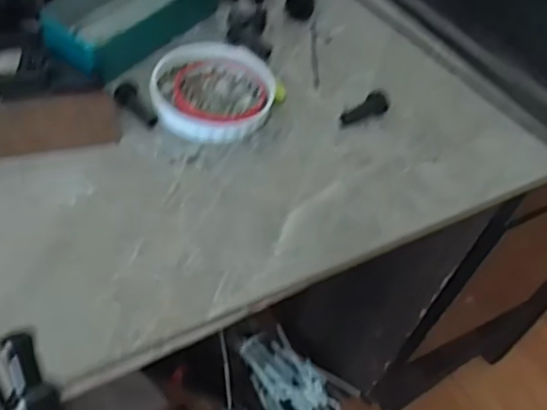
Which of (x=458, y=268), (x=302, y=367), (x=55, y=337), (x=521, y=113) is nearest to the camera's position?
(x=55, y=337)

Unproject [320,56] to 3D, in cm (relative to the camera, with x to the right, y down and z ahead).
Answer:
(3.8, -12.3, 55.9)

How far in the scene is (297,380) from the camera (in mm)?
1139

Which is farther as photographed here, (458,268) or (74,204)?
(458,268)

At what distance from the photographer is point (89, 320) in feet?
1.172

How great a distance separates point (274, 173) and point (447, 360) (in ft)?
2.704

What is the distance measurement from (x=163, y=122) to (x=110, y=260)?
12.6 cm

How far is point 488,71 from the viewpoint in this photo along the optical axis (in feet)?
1.876

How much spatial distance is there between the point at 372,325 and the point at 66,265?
2.411 feet

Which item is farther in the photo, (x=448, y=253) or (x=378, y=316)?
(x=378, y=316)

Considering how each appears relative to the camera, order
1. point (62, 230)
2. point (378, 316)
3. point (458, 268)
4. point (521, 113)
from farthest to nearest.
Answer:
point (378, 316) → point (458, 268) → point (521, 113) → point (62, 230)

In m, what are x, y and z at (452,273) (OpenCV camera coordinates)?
(0.211, 0.082, 0.810)

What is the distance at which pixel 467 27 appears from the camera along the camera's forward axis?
1.986ft

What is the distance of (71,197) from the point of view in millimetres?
412

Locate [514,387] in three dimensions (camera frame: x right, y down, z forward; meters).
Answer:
(0.464, 0.357, 1.326)

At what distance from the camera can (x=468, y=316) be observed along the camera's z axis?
3.523 feet

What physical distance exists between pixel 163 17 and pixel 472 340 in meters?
0.878

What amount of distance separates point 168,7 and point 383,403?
854 mm

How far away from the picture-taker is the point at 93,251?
0.387 meters

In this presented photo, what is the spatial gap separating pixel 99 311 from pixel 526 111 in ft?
1.220

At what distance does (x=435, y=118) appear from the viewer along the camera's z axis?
0.521 meters

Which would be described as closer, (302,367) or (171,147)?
(171,147)

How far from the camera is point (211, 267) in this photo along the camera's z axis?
39.5 centimetres
